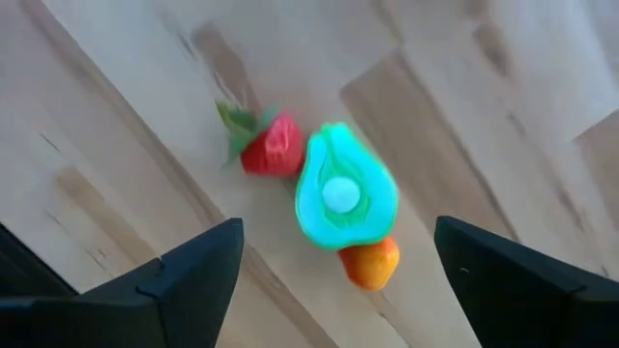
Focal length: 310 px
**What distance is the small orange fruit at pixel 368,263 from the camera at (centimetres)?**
15.2 cm

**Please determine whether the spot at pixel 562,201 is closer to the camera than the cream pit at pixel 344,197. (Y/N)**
N

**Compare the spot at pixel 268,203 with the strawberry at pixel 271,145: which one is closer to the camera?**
the strawberry at pixel 271,145

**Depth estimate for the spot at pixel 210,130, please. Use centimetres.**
15.7 cm

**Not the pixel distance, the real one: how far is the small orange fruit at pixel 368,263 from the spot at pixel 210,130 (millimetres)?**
102 mm

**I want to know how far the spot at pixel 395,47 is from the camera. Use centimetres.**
15.7 cm

